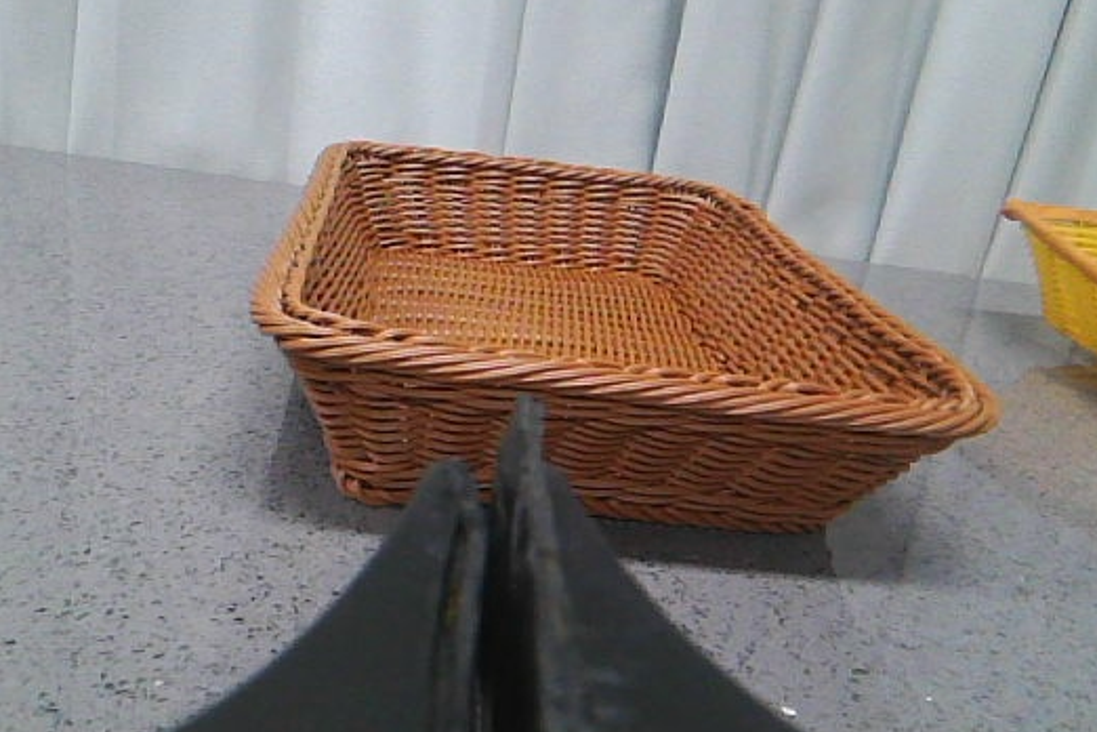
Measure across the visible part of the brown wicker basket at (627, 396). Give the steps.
Real span ≈ 23.9 cm
Opposite edges: (250, 310), (982, 384)
Span in pixels = √((982 − 250)² + (384 − 310)²) = 736 px
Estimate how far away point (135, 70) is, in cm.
74.7
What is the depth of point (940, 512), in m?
0.402
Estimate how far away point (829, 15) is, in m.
0.756
